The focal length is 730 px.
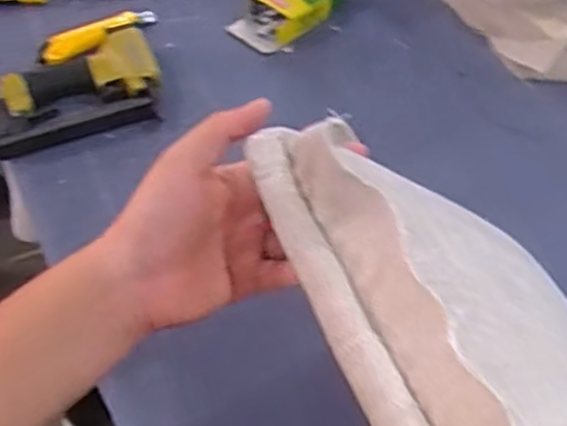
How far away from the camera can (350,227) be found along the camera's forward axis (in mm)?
369

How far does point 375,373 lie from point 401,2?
29.78 inches

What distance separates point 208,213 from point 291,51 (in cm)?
53.5

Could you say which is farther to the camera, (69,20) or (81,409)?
(81,409)

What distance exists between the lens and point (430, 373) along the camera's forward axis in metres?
0.320

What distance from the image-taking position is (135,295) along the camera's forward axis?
1.398 ft

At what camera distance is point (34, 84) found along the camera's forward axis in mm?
819

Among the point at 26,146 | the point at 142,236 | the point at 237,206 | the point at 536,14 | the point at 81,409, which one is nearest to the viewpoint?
the point at 142,236

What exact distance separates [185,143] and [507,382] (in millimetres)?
222

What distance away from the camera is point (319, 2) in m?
0.964

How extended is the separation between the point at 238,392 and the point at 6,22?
0.600 m

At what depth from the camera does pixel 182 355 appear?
663mm

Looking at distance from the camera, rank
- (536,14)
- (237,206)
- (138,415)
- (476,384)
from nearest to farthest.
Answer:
(476,384), (237,206), (138,415), (536,14)

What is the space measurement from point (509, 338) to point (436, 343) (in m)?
0.088

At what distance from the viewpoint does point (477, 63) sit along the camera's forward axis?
0.940 m

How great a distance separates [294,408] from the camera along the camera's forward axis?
0.638 metres

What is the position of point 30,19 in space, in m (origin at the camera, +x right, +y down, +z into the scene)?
(-0.327, -0.250, 0.932)

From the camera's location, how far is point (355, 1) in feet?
3.298

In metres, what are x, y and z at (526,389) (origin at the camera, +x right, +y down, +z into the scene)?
(0.117, 0.085, 0.354)

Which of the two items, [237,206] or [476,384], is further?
[237,206]

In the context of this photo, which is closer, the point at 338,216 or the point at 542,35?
the point at 338,216

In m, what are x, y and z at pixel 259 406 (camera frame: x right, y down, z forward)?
(-0.020, 0.167, 0.640)

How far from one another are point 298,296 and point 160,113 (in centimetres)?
28.0
